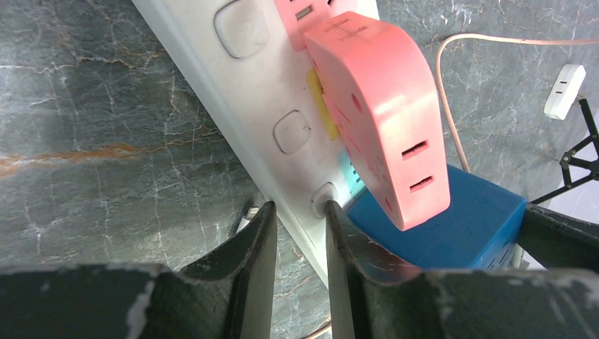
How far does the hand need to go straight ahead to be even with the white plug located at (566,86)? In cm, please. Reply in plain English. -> Counting only the direction the gripper points, the white plug located at (566,86) is ahead of the jaw tips by 24 cm.
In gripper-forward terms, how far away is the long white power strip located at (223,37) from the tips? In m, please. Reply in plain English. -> Only counting the approach direction, the long white power strip located at (223,37) is forward of the fingertip plane by 0.01 m.
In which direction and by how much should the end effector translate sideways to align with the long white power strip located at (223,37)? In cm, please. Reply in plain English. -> With respect to the gripper tips, the lateral displacement of the long white power strip located at (223,37) is 2 cm left.
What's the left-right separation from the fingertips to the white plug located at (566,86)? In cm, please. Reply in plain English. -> Measured sideways from the fingers, the position of the white plug located at (566,86) is 33 cm right.
